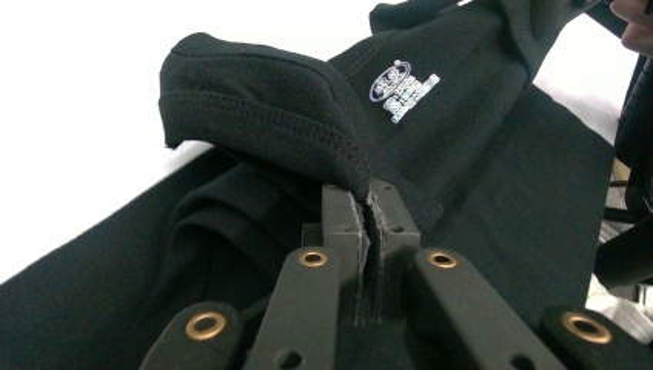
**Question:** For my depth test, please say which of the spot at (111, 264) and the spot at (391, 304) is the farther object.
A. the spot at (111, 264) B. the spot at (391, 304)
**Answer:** A

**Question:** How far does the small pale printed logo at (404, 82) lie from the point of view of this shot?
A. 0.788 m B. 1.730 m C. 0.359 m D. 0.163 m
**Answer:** D

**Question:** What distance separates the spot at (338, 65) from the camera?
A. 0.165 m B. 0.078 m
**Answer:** A

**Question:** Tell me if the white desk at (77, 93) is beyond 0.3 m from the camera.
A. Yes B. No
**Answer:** B

